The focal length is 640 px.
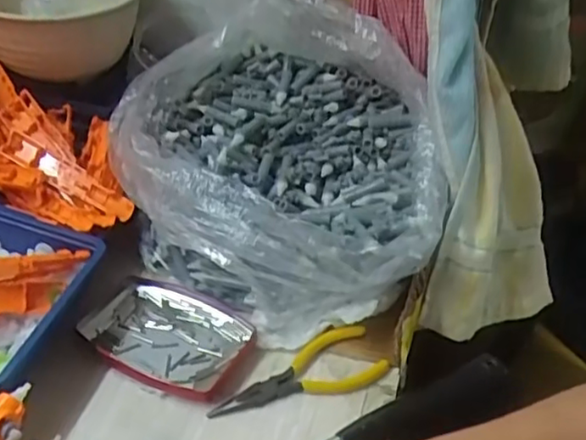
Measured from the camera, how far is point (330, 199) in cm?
53.4

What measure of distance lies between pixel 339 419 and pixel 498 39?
1.061 ft

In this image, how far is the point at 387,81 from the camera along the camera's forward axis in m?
0.566

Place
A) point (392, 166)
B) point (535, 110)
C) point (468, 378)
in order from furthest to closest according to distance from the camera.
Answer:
point (535, 110), point (392, 166), point (468, 378)

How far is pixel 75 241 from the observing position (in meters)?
0.481

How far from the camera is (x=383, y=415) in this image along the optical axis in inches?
16.15

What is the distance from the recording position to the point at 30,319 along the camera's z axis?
1.498ft

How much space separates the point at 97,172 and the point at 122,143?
0.057m

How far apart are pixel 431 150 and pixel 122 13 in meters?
0.316

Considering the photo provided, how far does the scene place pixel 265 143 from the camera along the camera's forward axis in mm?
567

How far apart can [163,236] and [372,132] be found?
0.670 ft

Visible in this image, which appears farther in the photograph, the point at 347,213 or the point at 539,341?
the point at 539,341

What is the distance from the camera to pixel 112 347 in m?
0.467

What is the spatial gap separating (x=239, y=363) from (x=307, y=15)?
0.308m

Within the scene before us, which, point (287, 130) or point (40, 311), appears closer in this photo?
point (40, 311)

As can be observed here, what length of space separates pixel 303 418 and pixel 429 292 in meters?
0.140

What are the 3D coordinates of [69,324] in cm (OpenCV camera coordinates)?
(-16.3, 7.6, 46.2)

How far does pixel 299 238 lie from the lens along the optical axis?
455 mm

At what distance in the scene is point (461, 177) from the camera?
18.48 inches

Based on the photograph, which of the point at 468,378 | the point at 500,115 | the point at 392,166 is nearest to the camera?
the point at 468,378

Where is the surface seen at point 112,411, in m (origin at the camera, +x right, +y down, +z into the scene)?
(-0.123, 0.130, 0.428)

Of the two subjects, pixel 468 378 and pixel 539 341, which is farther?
pixel 539 341

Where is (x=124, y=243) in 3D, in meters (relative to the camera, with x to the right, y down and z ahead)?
(-0.137, 0.019, 0.515)
